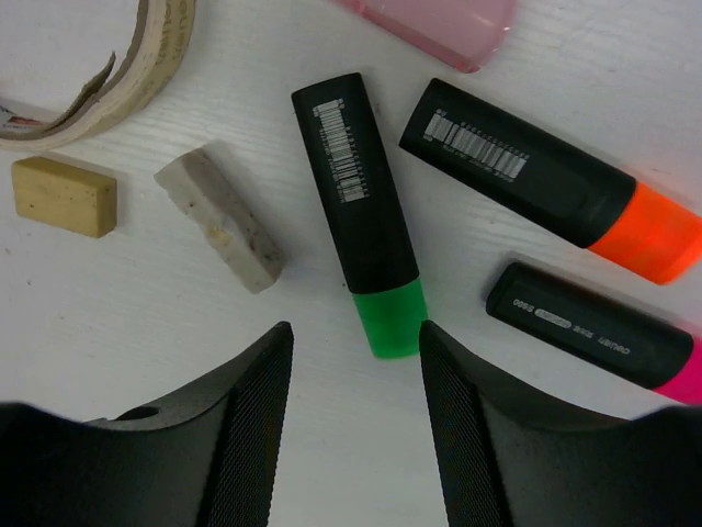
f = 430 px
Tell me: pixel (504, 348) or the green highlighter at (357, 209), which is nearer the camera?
The green highlighter at (357, 209).
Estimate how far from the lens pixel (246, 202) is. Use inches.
About 6 inches.
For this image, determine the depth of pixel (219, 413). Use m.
About 0.07 meters.
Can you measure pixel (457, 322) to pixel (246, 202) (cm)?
About 10 centimeters.
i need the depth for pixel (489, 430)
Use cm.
About 7 centimeters.
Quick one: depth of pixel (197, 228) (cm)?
About 17 centimeters.
